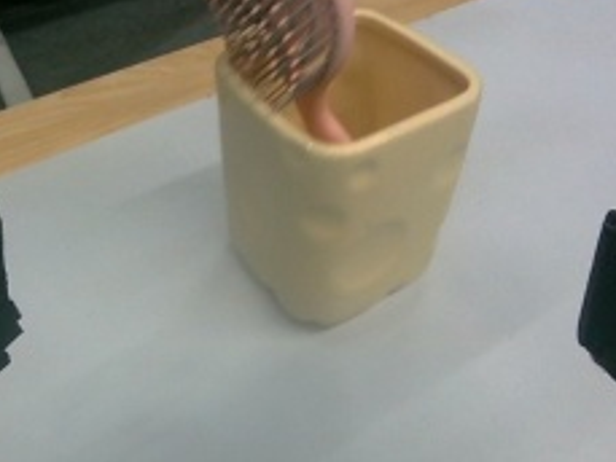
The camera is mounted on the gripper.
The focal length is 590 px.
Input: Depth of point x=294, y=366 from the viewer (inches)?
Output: 10.4
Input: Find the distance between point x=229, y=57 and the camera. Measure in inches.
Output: 8.6
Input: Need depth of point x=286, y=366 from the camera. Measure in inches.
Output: 10.4
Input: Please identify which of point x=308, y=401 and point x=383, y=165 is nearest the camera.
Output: point x=383, y=165
